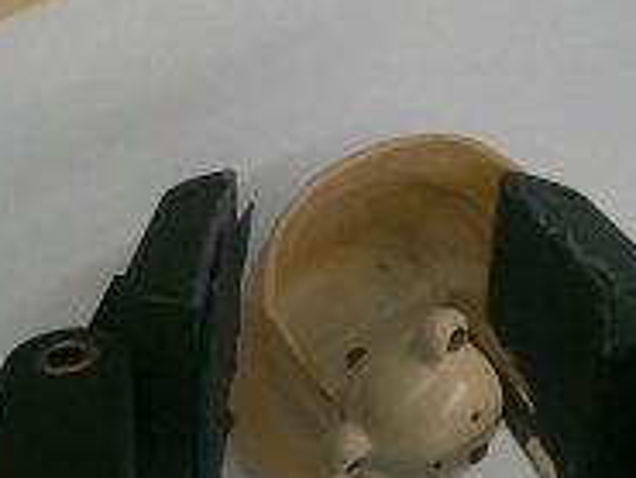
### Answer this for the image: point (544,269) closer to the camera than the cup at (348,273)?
Yes.

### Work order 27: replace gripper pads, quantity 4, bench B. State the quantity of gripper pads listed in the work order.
4 gripper pads

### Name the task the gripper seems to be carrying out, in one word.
Grasping

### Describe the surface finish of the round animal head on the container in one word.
Smooth

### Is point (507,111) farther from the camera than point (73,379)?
Yes.

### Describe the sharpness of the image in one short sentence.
The image is somewhat soft and blurry.

